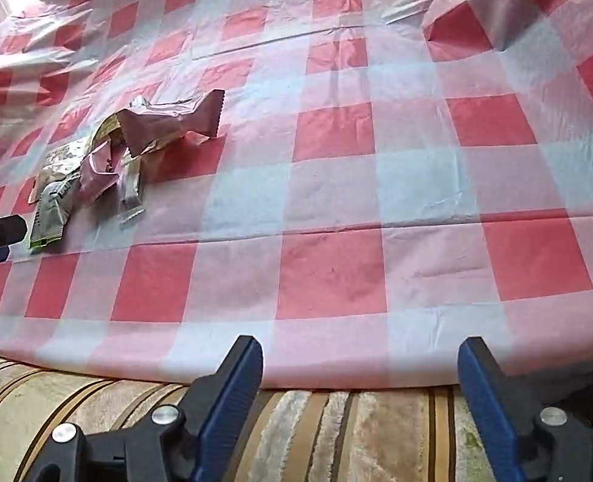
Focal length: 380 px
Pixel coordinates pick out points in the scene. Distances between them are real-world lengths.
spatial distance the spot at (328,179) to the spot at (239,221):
61 mm
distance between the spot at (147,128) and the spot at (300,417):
222 mm
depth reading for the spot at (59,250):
271 mm
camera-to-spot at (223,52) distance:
375 mm
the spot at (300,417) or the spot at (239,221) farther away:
the spot at (239,221)
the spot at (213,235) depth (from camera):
231 mm
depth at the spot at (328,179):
232 mm
